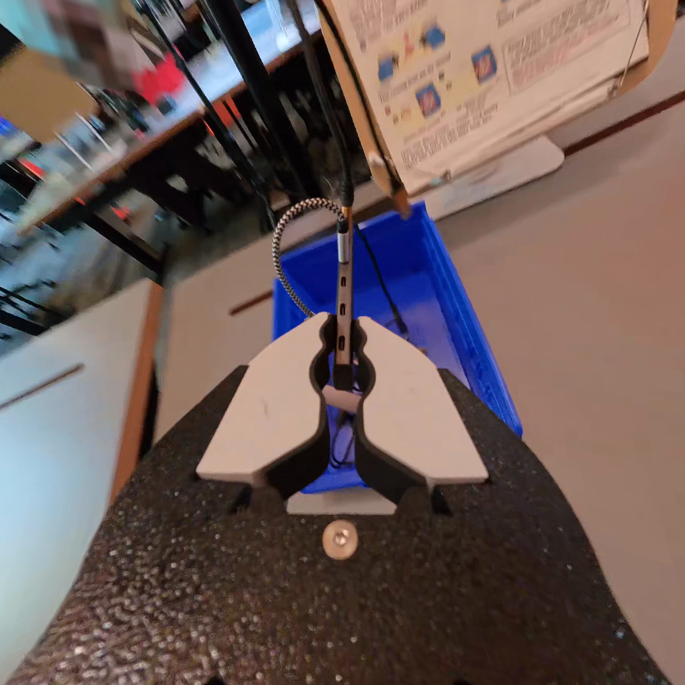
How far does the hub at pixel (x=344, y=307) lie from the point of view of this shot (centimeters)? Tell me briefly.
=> 13.2 cm, roughly.
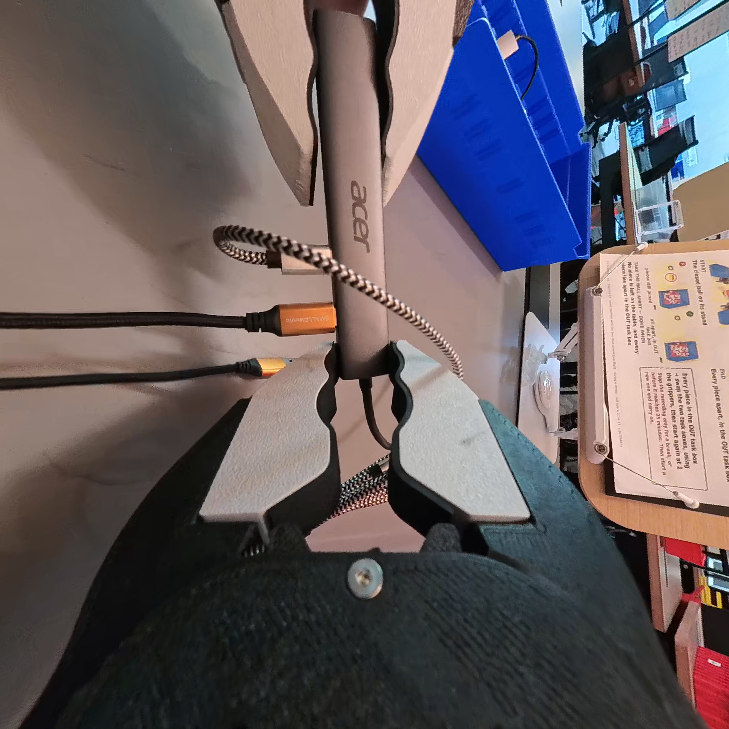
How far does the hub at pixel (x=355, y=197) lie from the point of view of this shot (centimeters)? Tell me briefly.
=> 11.0 cm, roughly.
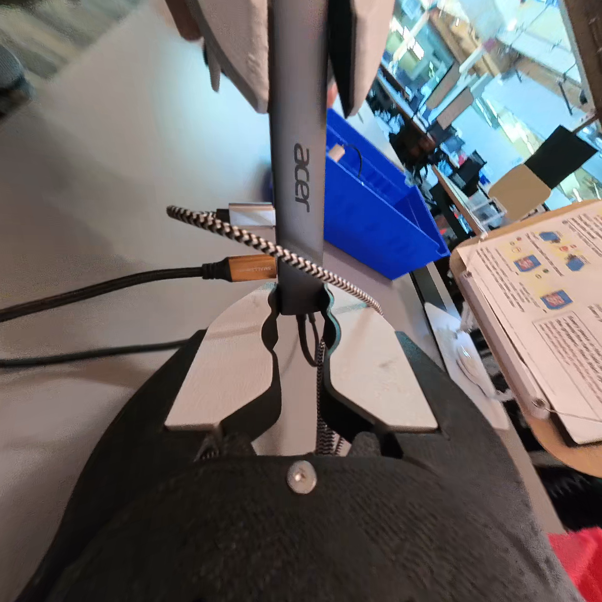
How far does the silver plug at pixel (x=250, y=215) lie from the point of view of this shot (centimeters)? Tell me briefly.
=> 11.0 cm, roughly.
